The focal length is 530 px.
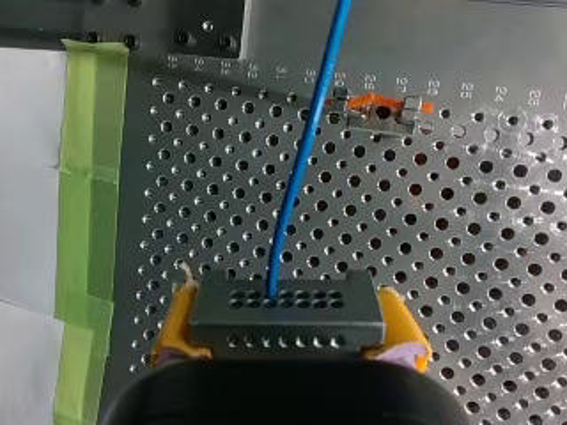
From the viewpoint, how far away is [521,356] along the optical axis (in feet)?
1.148

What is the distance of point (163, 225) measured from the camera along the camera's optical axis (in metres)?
0.398

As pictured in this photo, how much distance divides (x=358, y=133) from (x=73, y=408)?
32.0 centimetres

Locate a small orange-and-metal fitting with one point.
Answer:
(380, 110)

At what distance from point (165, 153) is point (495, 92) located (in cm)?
22.6

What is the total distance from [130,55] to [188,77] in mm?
47

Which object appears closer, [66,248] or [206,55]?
[206,55]

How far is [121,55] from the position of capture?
1.277 feet

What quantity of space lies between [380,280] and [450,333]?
0.058 metres

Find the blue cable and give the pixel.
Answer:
(300, 167)

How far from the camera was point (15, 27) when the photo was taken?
1.362 ft

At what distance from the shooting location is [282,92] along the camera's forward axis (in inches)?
14.40

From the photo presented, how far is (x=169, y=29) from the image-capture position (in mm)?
378

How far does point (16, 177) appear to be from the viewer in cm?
42.5

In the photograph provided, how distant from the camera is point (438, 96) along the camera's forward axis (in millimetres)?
343

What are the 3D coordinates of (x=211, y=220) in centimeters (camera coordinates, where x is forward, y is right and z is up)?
(39.2, -5.3, -0.6)

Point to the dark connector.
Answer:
(286, 312)

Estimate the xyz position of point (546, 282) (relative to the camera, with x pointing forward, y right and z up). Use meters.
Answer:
(0.341, 0.167, -0.045)

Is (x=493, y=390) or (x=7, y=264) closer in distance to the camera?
(x=493, y=390)

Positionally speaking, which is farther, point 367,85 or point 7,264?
point 7,264
